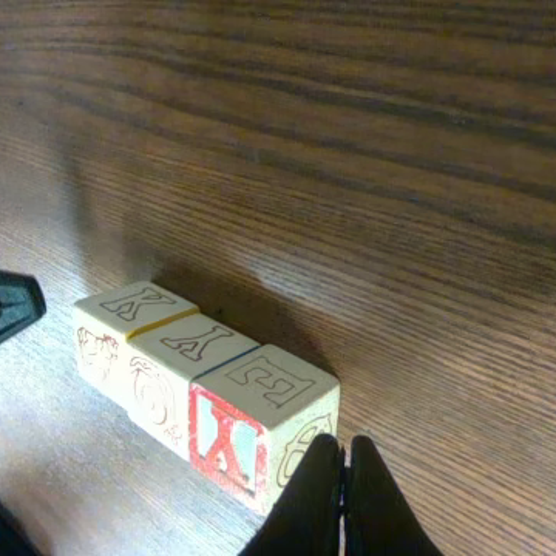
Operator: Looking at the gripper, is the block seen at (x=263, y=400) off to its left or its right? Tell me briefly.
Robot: For the block seen at (x=263, y=400), it's left.
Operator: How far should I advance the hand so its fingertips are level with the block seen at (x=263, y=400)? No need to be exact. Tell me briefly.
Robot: 36 millimeters forward.
